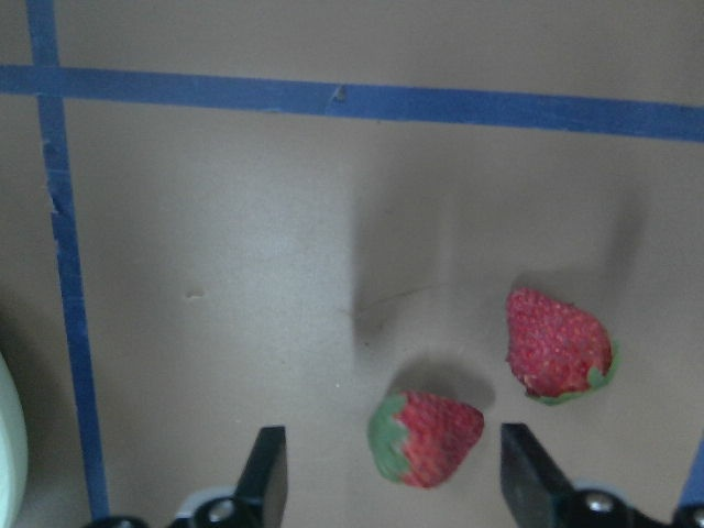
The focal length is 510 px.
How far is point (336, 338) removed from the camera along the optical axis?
185 millimetres

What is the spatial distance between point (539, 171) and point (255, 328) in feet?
0.36

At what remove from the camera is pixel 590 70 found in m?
0.14

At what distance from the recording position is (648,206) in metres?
0.15

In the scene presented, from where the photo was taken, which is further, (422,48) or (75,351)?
(75,351)

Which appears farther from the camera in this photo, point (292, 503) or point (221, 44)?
point (292, 503)

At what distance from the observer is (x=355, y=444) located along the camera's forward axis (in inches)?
7.80

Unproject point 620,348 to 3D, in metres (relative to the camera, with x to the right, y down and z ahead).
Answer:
(0.089, 0.027, 0.169)

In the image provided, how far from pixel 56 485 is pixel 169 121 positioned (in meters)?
0.17

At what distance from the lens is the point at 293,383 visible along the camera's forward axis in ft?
0.64

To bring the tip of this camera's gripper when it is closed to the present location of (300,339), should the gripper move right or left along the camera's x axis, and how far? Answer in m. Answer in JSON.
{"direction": "left", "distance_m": 0.032}

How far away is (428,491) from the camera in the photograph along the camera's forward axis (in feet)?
0.66

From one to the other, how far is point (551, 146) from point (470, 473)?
0.12m

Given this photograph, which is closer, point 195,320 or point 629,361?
point 629,361

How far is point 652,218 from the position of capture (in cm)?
15.5

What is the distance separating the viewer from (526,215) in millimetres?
160

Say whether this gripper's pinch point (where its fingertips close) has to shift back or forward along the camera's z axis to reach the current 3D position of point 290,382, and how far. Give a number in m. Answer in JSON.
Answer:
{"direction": "forward", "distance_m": 0.033}

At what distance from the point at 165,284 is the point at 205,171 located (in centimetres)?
4.6

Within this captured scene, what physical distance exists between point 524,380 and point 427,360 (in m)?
0.04

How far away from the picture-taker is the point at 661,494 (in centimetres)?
18.4

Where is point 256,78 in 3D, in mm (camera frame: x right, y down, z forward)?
(-30, -59, 160)

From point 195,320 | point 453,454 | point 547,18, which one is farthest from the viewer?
point 195,320

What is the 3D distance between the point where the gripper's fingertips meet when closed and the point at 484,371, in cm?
4.4

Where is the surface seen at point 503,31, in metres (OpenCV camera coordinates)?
(0.043, -0.067, 0.145)

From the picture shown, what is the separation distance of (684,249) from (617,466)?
8.2 centimetres

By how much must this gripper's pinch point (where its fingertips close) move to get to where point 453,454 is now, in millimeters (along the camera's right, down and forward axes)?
(21, 5, 9)

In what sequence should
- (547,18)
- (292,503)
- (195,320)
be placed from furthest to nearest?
(292,503), (195,320), (547,18)
